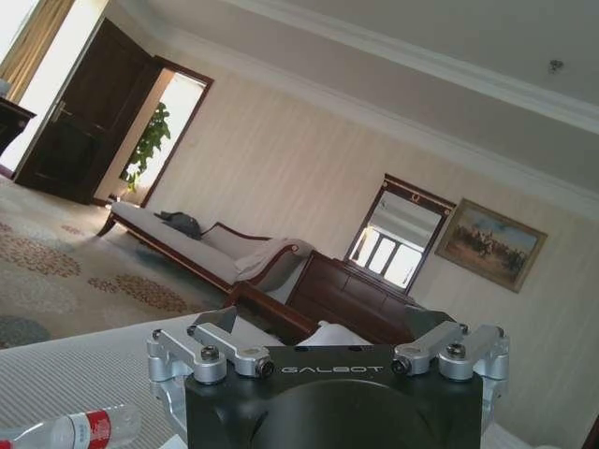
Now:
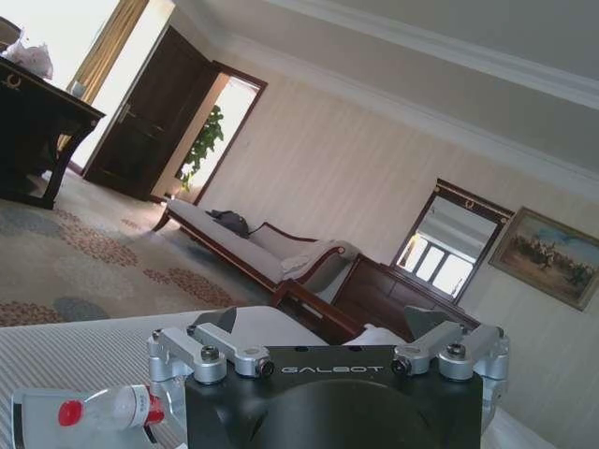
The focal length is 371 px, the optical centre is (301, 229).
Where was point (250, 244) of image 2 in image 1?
[202, 245]
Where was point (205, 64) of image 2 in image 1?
[146, 59]
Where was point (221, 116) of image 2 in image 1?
[167, 113]
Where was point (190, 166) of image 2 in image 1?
[136, 166]
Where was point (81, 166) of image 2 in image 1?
[12, 169]
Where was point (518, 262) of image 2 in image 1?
[461, 251]
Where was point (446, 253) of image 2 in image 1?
[397, 243]
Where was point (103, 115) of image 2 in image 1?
[33, 115]
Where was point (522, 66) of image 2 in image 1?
[458, 67]
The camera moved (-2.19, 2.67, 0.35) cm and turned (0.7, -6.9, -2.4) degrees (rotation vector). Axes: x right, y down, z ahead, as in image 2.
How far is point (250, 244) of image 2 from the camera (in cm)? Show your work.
In image 1: (202, 245)
Lens distortion: small
Without the rotation = (202, 245) rotated by (-0.7, 6.9, 2.4) degrees = (248, 246)
Disparity in x = 248 - 250 = -2 px, too small to triangulate
Depth ~ 355.6 cm
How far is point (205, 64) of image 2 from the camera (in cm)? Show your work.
In image 1: (146, 59)
Lens distortion: small
Without the rotation = (146, 59) rotated by (-0.7, 6.9, 2.4) degrees = (204, 66)
Disparity in y = 66 - 64 = 2 px, too small to triangulate
Depth ~ 470.2 cm
